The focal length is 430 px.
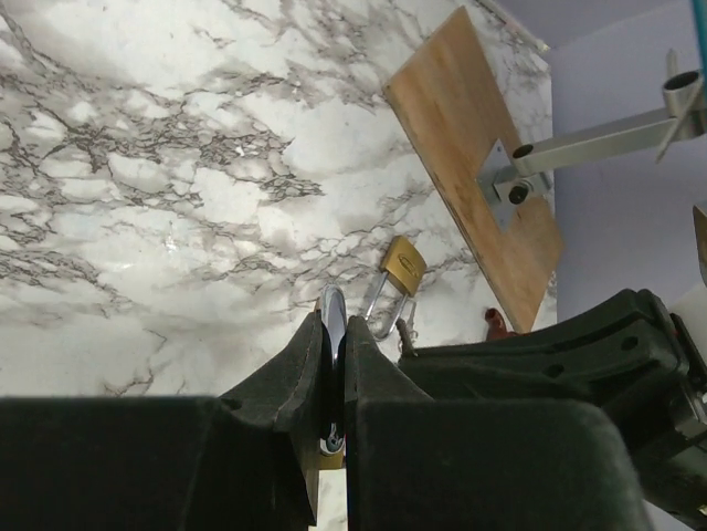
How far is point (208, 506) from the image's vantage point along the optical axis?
3.0cm

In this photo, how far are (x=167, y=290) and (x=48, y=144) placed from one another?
0.379ft

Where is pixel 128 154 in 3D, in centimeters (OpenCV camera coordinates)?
(-15.5, -7.9, 29.3)

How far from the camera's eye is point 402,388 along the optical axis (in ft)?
0.277

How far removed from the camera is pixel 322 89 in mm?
416

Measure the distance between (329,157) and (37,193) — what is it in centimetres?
24.1

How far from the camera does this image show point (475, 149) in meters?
0.581

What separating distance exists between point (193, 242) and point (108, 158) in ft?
0.257

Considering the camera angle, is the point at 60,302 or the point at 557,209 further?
the point at 557,209

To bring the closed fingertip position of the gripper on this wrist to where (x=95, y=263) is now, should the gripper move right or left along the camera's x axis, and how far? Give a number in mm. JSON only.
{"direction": "left", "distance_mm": 162}

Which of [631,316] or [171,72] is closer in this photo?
[631,316]

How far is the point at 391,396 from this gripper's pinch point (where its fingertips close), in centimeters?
7.0

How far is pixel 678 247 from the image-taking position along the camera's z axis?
685 mm

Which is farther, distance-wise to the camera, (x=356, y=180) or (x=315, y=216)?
(x=356, y=180)

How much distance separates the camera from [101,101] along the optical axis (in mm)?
282

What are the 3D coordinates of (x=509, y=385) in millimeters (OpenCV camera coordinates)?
(73, 55, 206)

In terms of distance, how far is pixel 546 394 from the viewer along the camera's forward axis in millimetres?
196

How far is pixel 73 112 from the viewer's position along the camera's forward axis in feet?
0.889

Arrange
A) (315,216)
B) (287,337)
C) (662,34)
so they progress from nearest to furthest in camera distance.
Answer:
(287,337), (315,216), (662,34)

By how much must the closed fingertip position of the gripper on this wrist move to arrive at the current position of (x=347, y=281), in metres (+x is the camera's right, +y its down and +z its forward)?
(-0.003, -0.008, 0.282)

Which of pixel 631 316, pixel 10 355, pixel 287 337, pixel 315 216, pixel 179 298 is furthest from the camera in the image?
pixel 315 216

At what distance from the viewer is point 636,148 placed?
0.470m

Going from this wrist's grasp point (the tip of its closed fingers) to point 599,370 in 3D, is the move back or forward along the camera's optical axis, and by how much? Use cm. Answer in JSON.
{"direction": "forward", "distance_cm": 2.8}

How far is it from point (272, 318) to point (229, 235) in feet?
0.258

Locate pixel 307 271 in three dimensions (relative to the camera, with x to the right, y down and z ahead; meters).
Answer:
(-0.045, 0.001, 0.397)

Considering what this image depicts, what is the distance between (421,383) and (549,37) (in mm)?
799

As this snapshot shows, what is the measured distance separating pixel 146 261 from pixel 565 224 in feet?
2.443
